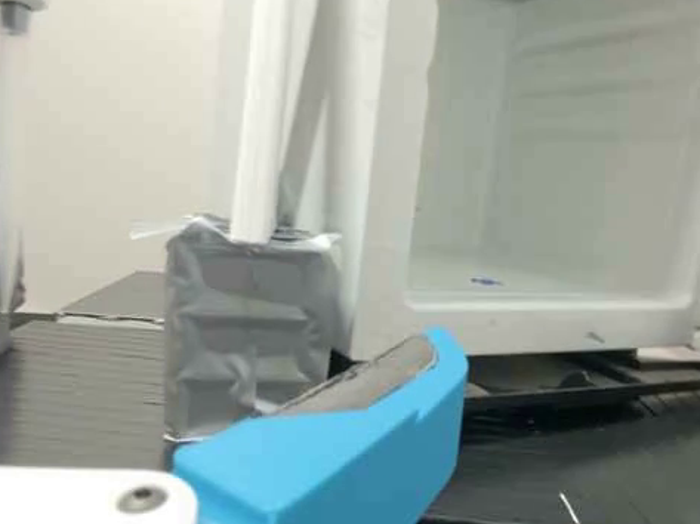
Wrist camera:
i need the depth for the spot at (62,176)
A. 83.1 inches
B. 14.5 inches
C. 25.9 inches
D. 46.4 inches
D. 46.4 inches
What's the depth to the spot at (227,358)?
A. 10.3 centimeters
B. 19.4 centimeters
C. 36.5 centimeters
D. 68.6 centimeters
C. 36.5 centimeters
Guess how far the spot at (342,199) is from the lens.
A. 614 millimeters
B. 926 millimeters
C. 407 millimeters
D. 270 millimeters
C. 407 millimeters
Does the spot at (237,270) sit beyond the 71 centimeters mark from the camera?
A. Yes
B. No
B. No
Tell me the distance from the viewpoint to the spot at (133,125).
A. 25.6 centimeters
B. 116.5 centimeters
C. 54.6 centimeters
B. 116.5 centimeters
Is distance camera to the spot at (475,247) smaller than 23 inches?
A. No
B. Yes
A. No
